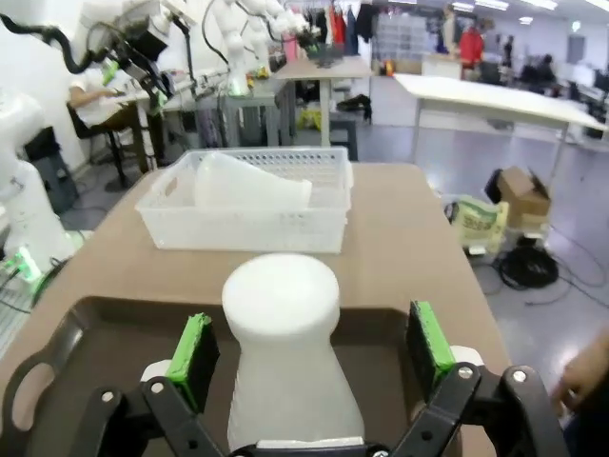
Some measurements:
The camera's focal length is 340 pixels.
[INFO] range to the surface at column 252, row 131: 251.6 cm
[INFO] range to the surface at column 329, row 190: 59.5 cm
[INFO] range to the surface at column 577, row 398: 33.6 cm
